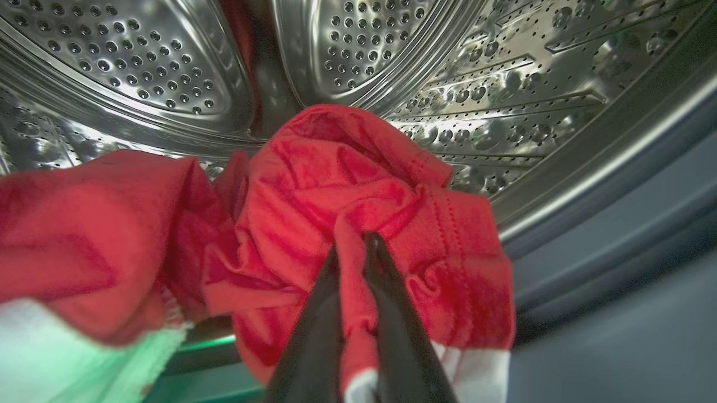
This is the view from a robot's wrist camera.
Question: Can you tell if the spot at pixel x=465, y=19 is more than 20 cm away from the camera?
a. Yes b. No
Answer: a

